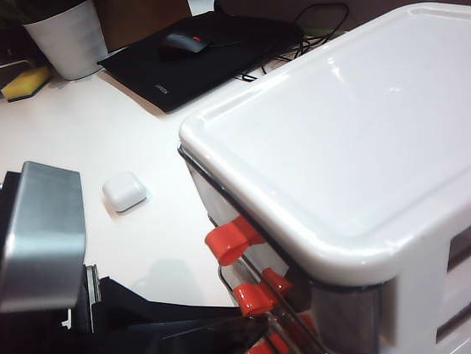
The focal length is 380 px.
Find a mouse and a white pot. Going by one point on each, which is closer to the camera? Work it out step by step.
Mouse: at (178, 44), depth ≈ 69.5 cm
White pot: at (69, 37), depth ≈ 81.5 cm
Depths: 69.5 < 81.5
Closer to the camera: mouse
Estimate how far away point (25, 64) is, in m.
0.95
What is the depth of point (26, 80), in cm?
89.8
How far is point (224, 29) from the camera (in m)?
0.75
